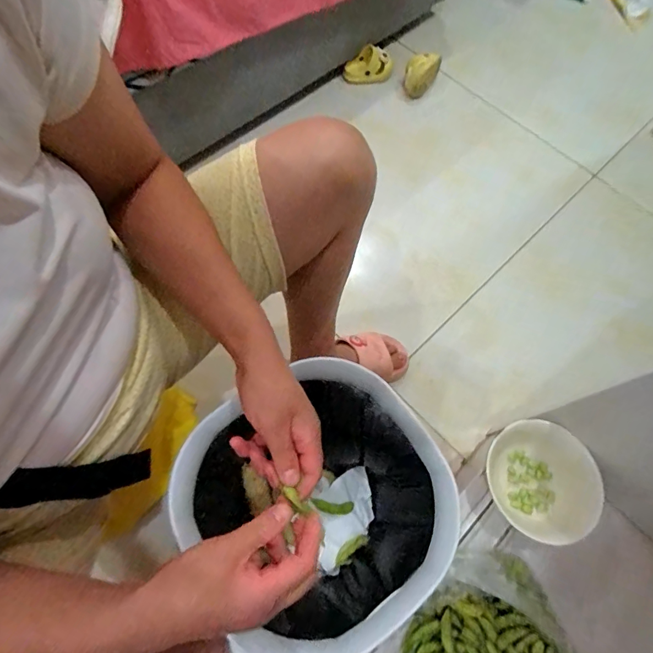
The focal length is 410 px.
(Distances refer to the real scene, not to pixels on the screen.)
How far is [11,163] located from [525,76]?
1.46 m

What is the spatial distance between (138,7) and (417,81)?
72.7 centimetres

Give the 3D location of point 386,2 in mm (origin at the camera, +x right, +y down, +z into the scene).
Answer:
(166, -901, 1138)

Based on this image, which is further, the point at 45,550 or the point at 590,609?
the point at 590,609

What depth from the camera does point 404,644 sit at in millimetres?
496

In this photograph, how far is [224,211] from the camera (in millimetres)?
415

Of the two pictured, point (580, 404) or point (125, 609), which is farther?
point (580, 404)

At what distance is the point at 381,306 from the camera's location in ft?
2.86

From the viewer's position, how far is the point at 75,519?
399mm

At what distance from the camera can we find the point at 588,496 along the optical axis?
55.3 cm

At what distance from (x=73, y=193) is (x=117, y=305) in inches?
4.15

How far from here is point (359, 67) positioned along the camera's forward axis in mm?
1105

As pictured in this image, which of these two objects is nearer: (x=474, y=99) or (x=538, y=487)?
(x=538, y=487)

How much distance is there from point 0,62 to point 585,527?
0.73m

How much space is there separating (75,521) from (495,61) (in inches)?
58.15

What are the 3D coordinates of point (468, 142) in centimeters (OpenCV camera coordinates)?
(37.0, -47.9, 106.5)

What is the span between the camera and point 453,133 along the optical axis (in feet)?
3.54

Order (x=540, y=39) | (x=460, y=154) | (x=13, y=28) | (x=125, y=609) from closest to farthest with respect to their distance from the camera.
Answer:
(x=13, y=28) → (x=125, y=609) → (x=460, y=154) → (x=540, y=39)

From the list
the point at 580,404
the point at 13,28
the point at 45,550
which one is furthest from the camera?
the point at 580,404

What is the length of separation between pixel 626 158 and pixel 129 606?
1.36 metres

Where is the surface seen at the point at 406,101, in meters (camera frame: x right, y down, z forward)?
(0.219, -0.617, 1.120)

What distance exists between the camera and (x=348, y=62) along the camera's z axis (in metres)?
1.08

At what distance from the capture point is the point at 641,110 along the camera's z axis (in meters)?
1.10
